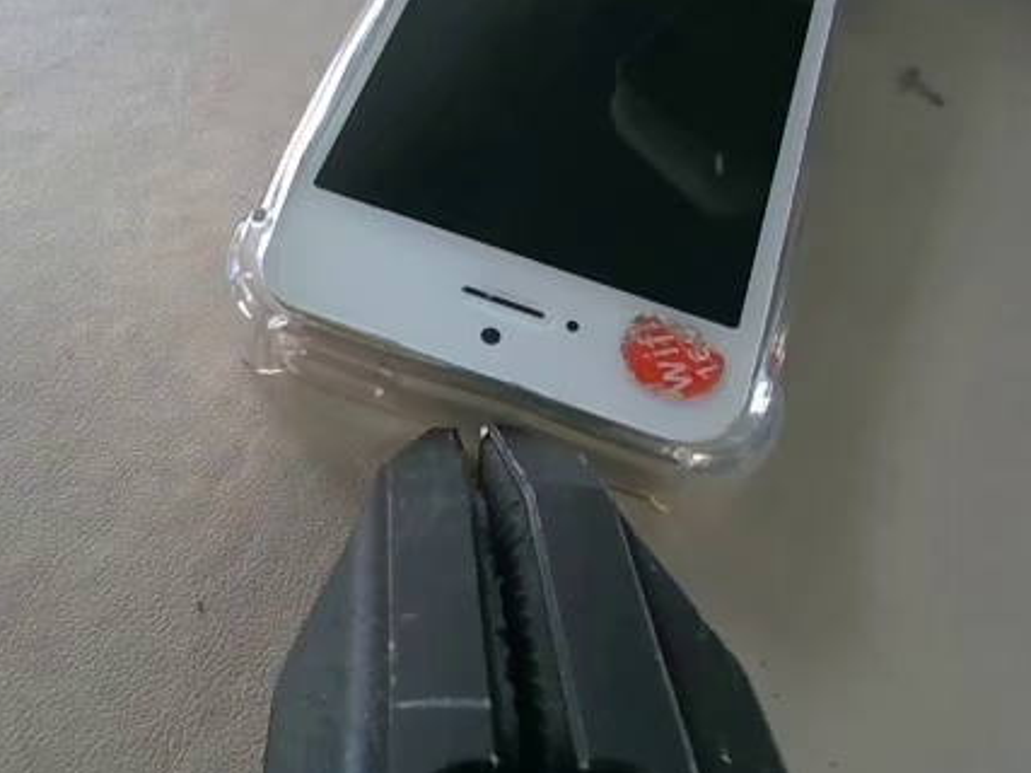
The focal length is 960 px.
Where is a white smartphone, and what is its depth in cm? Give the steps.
Location: (537, 194)
Edges: (344, 50), (802, 138)
Size in the image = √((802 − 344)² + (138 − 50)²) = 466 px
Actual size ≈ 5.9 cm
Distance = focal length × actual size ÷ size in the image = 960 × 5.9 ÷ 466 = 12.2 cm
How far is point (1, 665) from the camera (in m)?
0.090
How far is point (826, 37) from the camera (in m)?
0.128
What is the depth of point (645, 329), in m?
0.104
